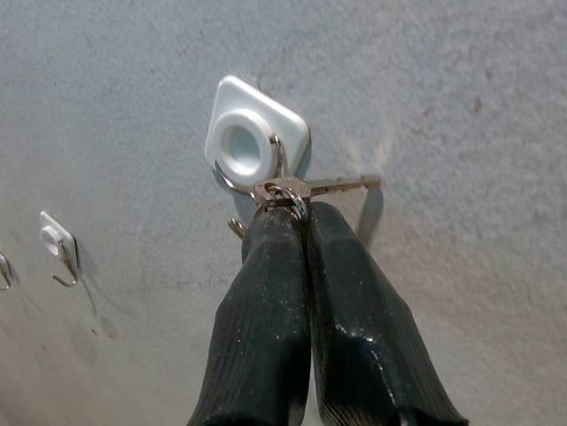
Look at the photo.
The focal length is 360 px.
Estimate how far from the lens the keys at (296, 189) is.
0.120 m

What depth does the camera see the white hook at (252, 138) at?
0.140 m

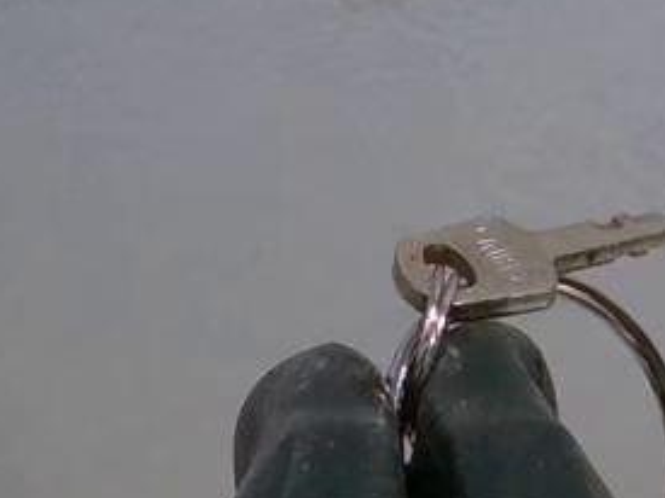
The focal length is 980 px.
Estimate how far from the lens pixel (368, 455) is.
0.071 m

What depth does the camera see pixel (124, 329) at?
0.511 m

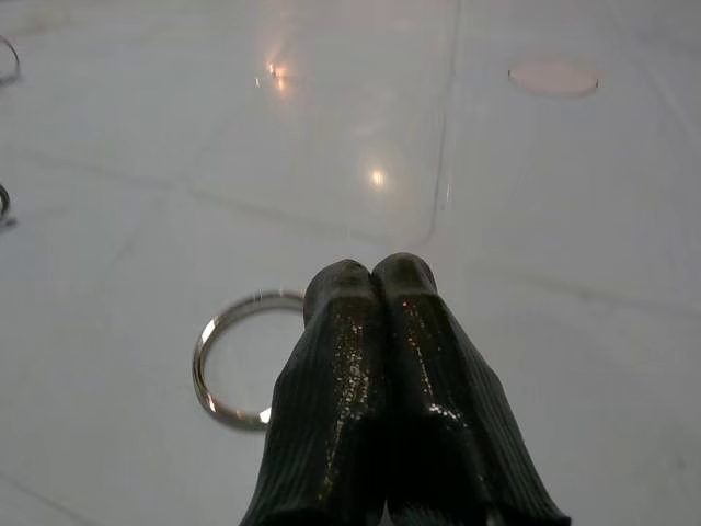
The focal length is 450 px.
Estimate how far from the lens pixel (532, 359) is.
0.119 m

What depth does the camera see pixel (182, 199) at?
0.176 m

